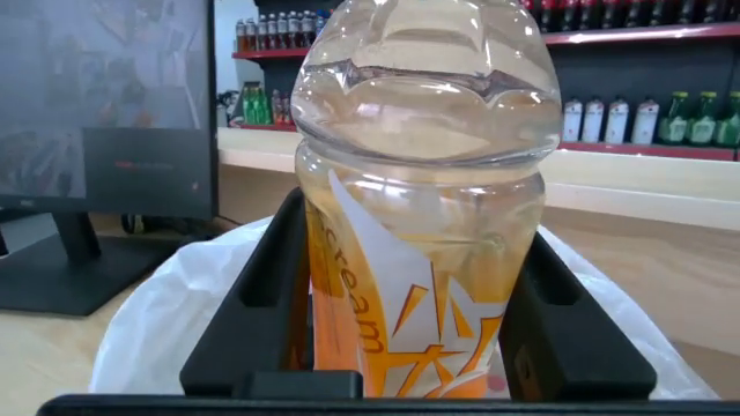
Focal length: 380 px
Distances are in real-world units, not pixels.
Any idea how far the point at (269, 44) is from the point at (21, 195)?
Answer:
Straight line: 5.4 ft.
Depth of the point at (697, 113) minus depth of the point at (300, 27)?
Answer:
Around -1.3 ft, I think.
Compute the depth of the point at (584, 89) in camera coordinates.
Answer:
Approximately 5.4 ft.
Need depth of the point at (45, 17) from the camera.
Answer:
Close to 1.3 ft.
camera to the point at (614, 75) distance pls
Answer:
It's about 5.2 ft away.
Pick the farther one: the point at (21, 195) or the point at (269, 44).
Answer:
The point at (269, 44) sits farther back.
